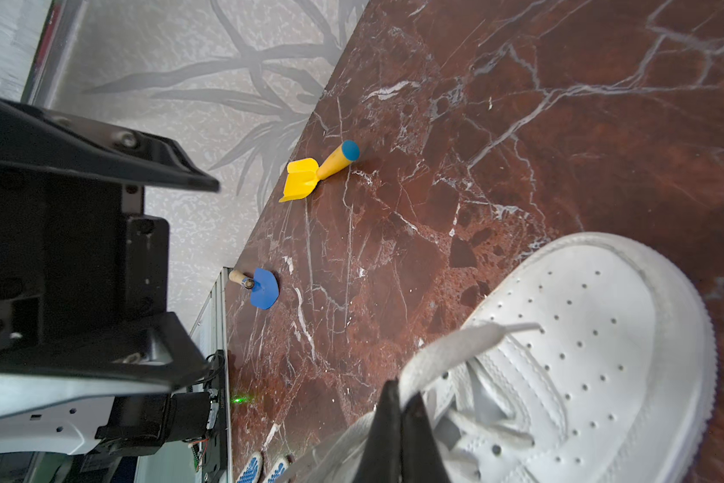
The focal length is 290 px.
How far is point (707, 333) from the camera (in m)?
0.11
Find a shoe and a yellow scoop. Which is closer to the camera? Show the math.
Shoe: pixel (566, 389), depth ≈ 11.0 cm
Yellow scoop: pixel (305, 172), depth ≈ 47.0 cm
Depths: 11.0 < 47.0
Closer to the camera: shoe
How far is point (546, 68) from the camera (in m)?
0.23
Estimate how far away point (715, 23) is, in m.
0.16
